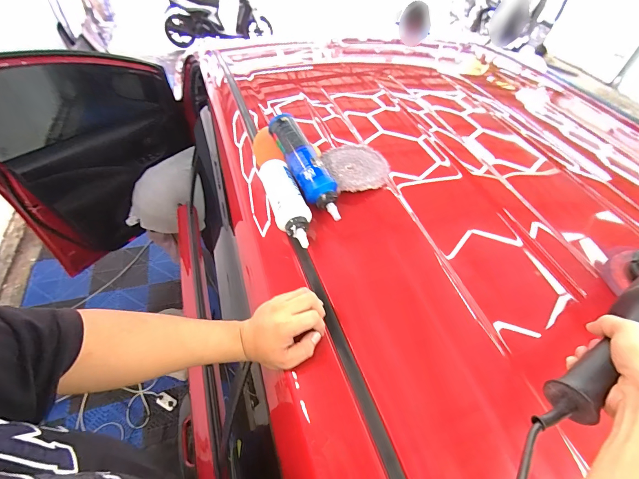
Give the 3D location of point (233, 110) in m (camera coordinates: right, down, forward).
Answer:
(-0.635, -0.952, 2.307)

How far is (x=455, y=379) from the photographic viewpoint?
1.417 ft

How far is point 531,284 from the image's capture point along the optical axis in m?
2.057

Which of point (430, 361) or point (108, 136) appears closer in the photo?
point (430, 361)

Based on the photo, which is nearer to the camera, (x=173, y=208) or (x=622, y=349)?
(x=622, y=349)

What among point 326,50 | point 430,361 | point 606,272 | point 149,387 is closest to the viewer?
point 430,361

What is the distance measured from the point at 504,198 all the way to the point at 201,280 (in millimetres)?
2232

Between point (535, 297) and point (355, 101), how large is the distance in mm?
1798

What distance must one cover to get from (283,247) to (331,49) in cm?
139.9

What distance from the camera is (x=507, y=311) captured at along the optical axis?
2138 millimetres

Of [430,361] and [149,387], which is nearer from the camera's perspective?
[430,361]

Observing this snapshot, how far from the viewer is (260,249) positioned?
2518 millimetres

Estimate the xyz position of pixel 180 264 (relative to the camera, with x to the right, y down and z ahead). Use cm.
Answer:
(-95.1, 16.9, 213.5)

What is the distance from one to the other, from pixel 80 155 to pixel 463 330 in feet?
6.542

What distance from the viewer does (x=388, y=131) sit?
2638 mm

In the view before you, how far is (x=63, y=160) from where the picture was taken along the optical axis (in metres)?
1.628

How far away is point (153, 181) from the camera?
183.3cm

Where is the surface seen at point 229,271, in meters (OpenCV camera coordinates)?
(-0.686, 0.240, 2.366)

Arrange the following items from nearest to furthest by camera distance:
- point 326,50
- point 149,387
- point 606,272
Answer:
point 606,272 < point 326,50 < point 149,387

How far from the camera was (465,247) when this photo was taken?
2310mm

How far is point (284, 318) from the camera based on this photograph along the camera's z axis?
1.350 ft

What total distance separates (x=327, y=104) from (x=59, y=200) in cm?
157.2

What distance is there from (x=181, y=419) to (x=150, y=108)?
218.6 cm
